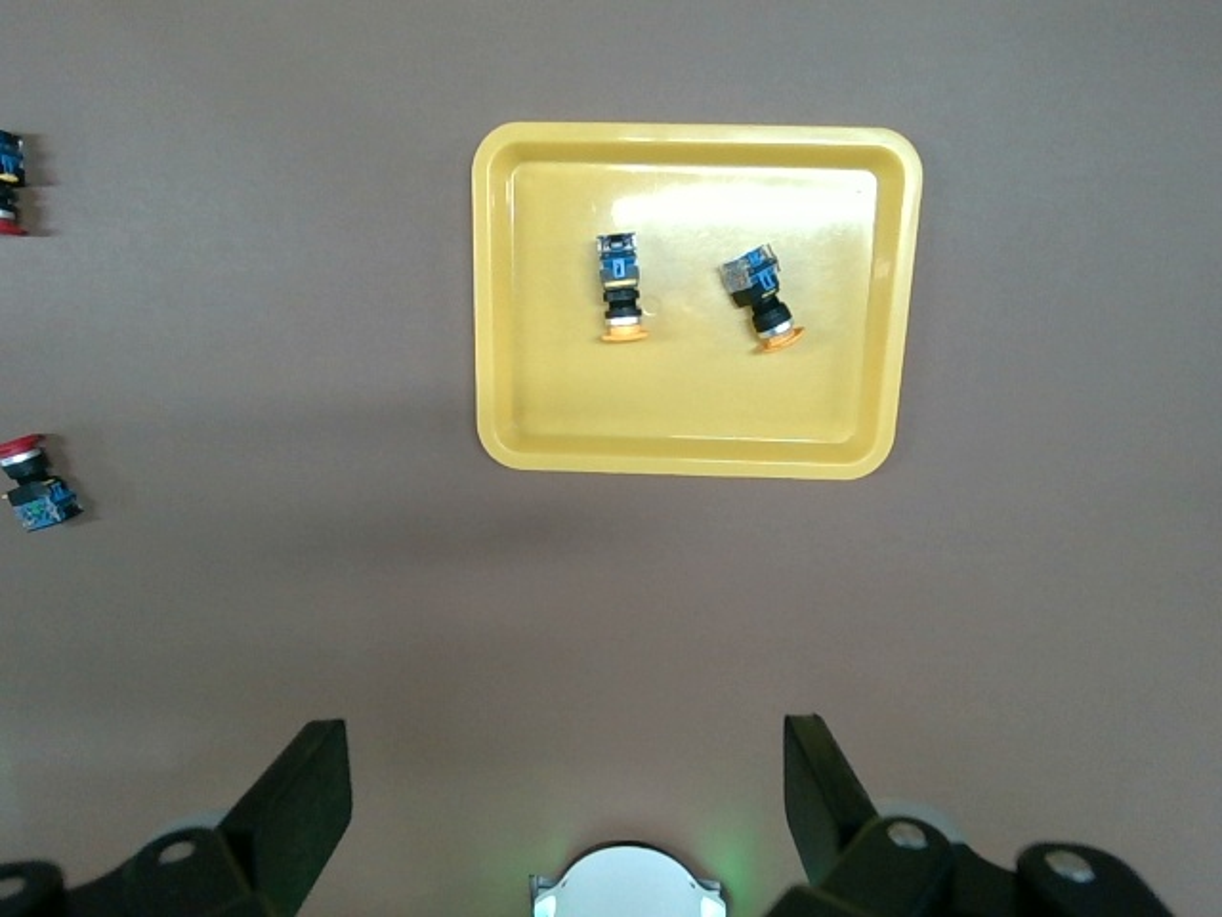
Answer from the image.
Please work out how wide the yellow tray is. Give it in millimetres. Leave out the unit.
330
